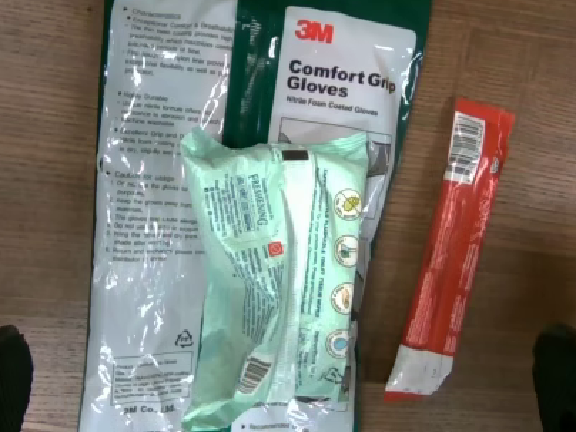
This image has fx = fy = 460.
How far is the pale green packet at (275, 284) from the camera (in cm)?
19.3
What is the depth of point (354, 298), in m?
0.216
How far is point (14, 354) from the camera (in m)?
0.074
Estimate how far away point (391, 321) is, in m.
0.236
